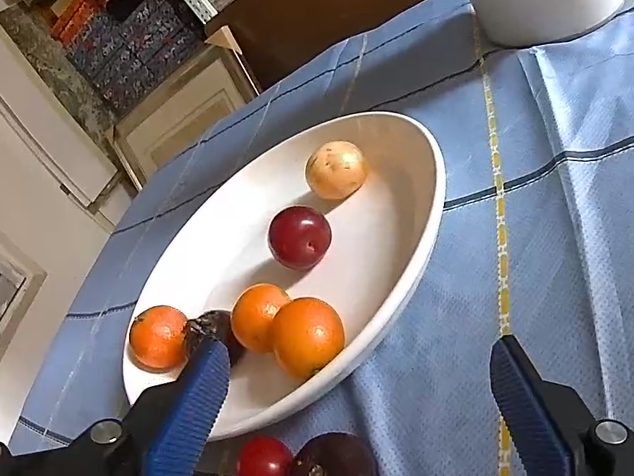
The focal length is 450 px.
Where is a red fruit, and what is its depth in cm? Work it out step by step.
Pixel: (299, 232)
Edges: (284, 265), (312, 209)
Span in pixels = √((312 − 284)² + (265 − 209)²) = 63 px
Real span ≈ 3.7 cm
Depth = focal length × real span / span in pixels = 450 × 3.7 / 63 = 26.4 cm
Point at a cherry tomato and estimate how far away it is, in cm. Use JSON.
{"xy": [263, 461], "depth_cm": 17.5}
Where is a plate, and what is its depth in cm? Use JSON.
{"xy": [384, 228], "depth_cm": 26.7}
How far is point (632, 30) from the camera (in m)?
0.269
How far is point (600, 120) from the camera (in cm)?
23.2
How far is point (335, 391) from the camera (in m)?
0.213
